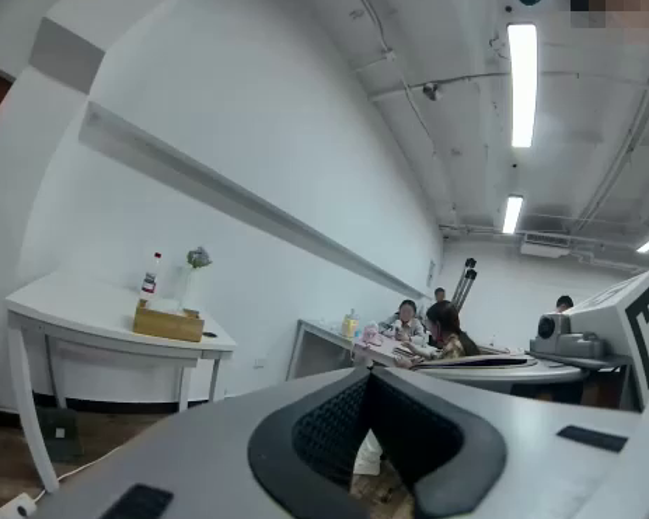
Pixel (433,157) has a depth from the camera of 227.2 cm.
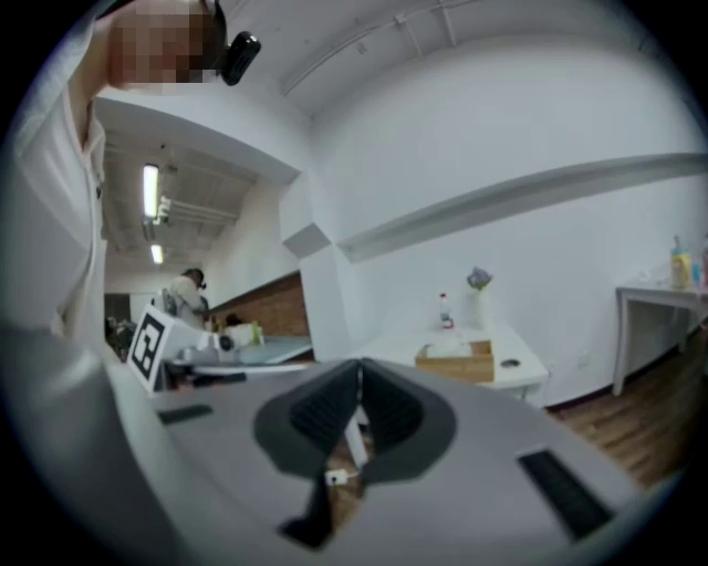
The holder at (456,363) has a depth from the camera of 39.5 cm.
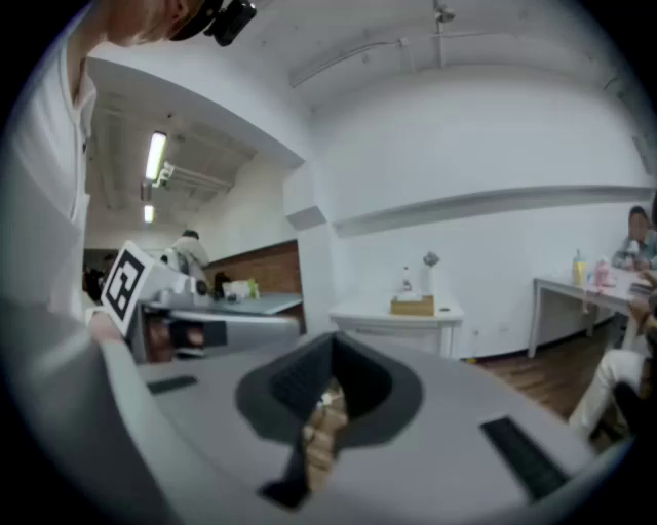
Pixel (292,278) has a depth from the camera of 197.7 cm.
